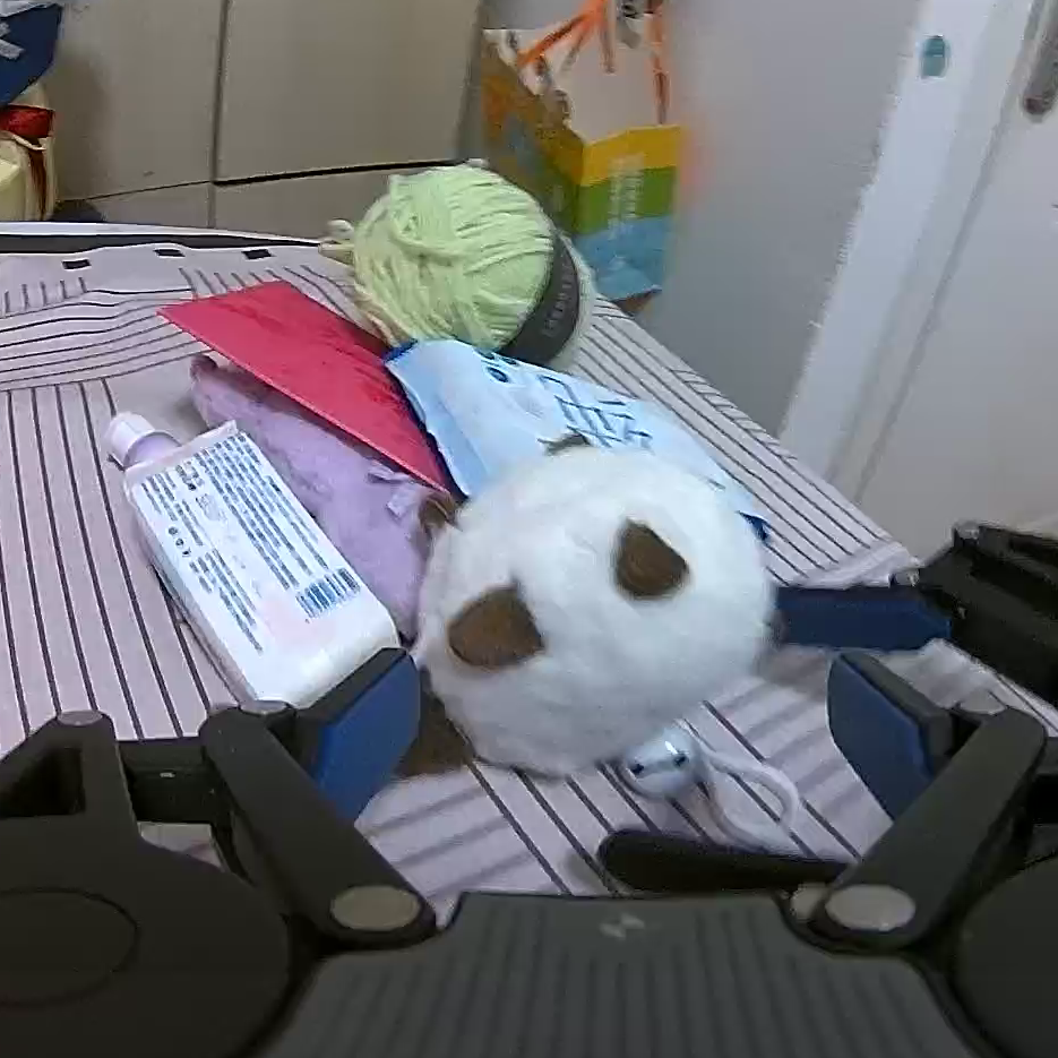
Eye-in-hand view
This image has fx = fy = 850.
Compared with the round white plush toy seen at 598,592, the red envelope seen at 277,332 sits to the left in the photo.
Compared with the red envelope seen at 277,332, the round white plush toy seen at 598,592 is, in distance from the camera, closer.
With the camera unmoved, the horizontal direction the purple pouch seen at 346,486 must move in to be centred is right.
